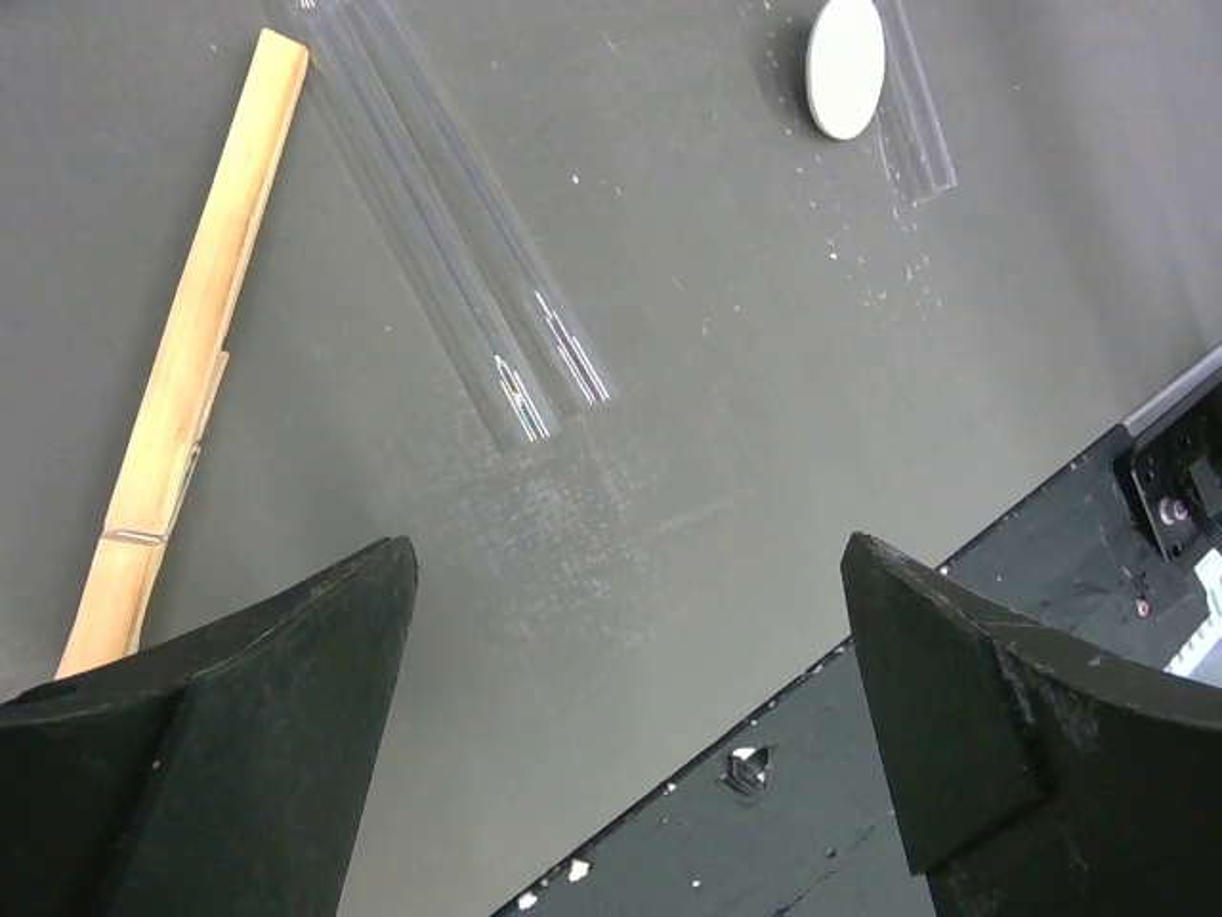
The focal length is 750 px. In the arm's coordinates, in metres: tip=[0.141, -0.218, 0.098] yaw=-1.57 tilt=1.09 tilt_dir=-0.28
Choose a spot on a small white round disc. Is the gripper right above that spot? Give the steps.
Small white round disc: pixel (846, 52)
Spot straight below the gripper: (496, 560)
Gap right in the image ≈ 0.128 m
Gap up in the image ≈ 0.196 m
Image right, in the arm's axes = (cos(yaw), sin(yaw)) = (cos(-1.57), sin(-1.57)) = (0.001, -1.000)
Image up, in the arm's axes = (-sin(yaw), cos(yaw)) = (1.000, 0.001)
Move = gap right × image right + gap up × image up = 0.128 × (0.001, -1.000) + 0.196 × (1.000, 0.001) = (0.196, -0.128) m
Target = tip + move = (0.141, -0.218) + (0.196, -0.128) = (0.337, -0.346) m
Length of the move = √(0.196² + (-0.128)²) = 0.234 m
Lined up (within 0.02 m)? 0.234 ≥ 0.02, so no
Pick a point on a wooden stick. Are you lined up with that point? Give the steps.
Wooden stick: pixel (163, 447)
Spot straight below the gripper: (496, 560)
Gap right in the image ≈ -0.087 m
Gap up in the image ≈ 0.026 m
Image right, in the arm's axes = (cos(yaw), sin(yaw)) = (cos(-1.57), sin(-1.57)) = (0.001, -1.000)
Image up, in the arm's axes = (-sin(yaw), cos(yaw)) = (1.000, 0.001)
Move = gap right × image right + gap up × image up = -0.087 × (0.001, -1.000) + 0.026 × (1.000, 0.001) = (0.026, 0.087) m
Target = tip + move = (0.141, -0.218) + (0.026, 0.087) = (0.167, -0.131) m
Length of the move = √(0.026² + 0.087²) = 0.091 m
Lined up (within 0.02 m)? 0.091 ≥ 0.02, so no
